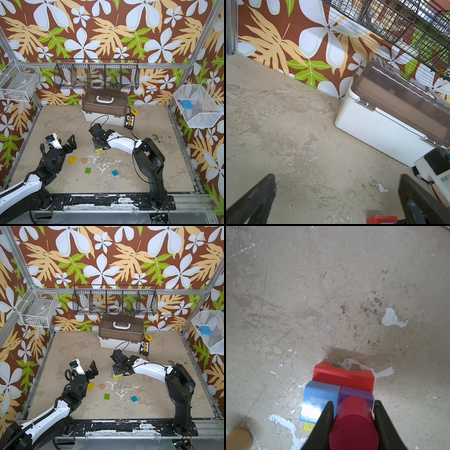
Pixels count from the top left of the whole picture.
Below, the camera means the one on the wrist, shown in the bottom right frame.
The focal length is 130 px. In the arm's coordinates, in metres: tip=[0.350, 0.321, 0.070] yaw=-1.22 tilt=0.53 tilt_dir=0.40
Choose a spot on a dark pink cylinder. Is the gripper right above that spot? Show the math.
Dark pink cylinder: pixel (354, 424)
Where the gripper would land: (350, 409)
Gap right in the picture ~ 0.003 m
Gap up in the picture ~ 0.002 m
Picture right, in the arm's axes = (cos(yaw), sin(yaw)) = (cos(-1.22), sin(-1.22)) = (0.344, -0.939)
Picture up, in the arm's axes = (-sin(yaw), cos(yaw)) = (0.939, 0.344)
Move = gap right * picture right + gap up * picture up = 0.003 * (0.344, -0.939) + 0.002 * (0.939, 0.344) = (0.003, -0.002) m
Goal = tip + move = (0.350, 0.321) + (0.003, -0.002) = (0.353, 0.319) m
Length of the move = sqrt(0.003**2 + (-0.002)**2) = 0.004 m
Lined up (within 0.02 m)? 0.004 < 0.02, so yes
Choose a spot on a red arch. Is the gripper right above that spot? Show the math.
Red arch: pixel (343, 376)
Where the gripper would land: (350, 409)
Gap right in the picture ~ -0.007 m
Gap up in the picture ~ 0.016 m
Picture right, in the arm's axes = (cos(yaw), sin(yaw)) = (cos(-1.22), sin(-1.22)) = (0.344, -0.939)
Picture up, in the arm's axes = (-sin(yaw), cos(yaw)) = (0.939, 0.344)
Move = gap right * picture right + gap up * picture up = -0.007 * (0.344, -0.939) + 0.016 * (0.939, 0.344) = (0.013, 0.012) m
Goal = tip + move = (0.350, 0.321) + (0.013, 0.012) = (0.363, 0.333) m
Length of the move = sqrt(0.013**2 + 0.012**2) = 0.018 m
Lined up (within 0.02 m)? 0.018 < 0.02, so yes
